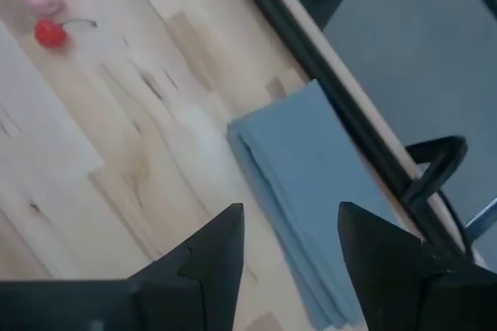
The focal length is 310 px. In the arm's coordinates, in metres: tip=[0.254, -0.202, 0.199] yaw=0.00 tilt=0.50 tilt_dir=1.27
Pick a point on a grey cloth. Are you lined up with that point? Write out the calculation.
Grey cloth: pixel (303, 168)
Going straight down, the gripper lands at: (240, 203)
Error right in the image ≈ 0.061 m
Error up in the image ≈ 0.035 m
Image right, in the arm's axes = (cos(yaw), sin(yaw)) = (cos(0.00), sin(0.00)) = (1.000, 0.000)
Image up, in the arm's axes = (-sin(yaw), cos(yaw)) = (0.000, 1.000)
Move = error right * image right + error up * image up = 0.061 * (1.000, 0.000) + 0.035 * (0.000, 1.000) = (0.061, 0.035) m
New position = tip + move = (0.254, -0.202) + (0.061, 0.035) = (0.315, -0.167) m
Length of the move = sqrt(0.061^2 + 0.035^2) = 0.070 m
Lined up (within 0.02 m)? 0.070 >= 0.02, so no
